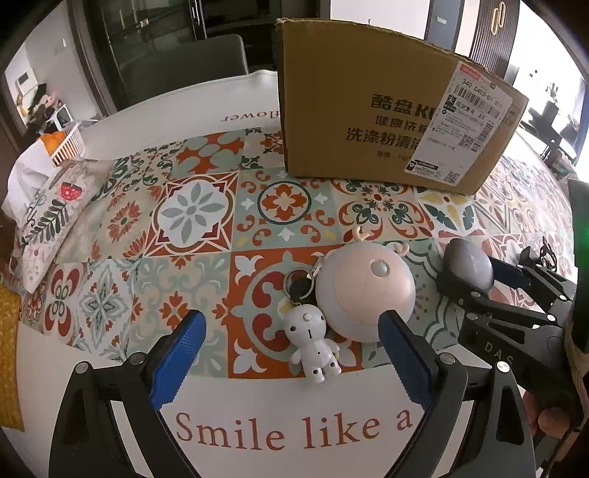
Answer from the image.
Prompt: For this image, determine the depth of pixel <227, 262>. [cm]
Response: 17.7cm

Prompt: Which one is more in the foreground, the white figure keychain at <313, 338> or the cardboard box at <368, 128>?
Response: the white figure keychain

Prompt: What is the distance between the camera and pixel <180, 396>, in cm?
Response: 12.5cm

